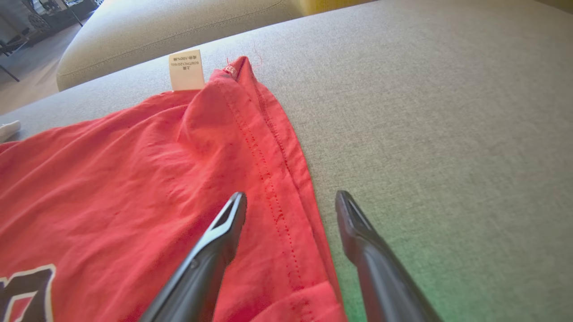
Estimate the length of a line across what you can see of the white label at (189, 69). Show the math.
Actual span ≈ 2.8 cm
Edges: (169, 73), (202, 68)
Span in pixels = sqrt((202 - 169)^2 + (73 - 68)^2) = 33 px
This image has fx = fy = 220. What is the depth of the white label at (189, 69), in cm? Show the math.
Depth = focal length * actual span / span in pixels = 220 * 2.8 / 33 = 18.7 cm
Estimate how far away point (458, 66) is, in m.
0.168
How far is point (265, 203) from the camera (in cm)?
12.1
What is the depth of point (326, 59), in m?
0.197
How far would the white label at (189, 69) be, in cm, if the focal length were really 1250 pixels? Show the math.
Depth = focal length * actual span / span in pixels = 1250 * 2.8 / 33 = 106.1 cm
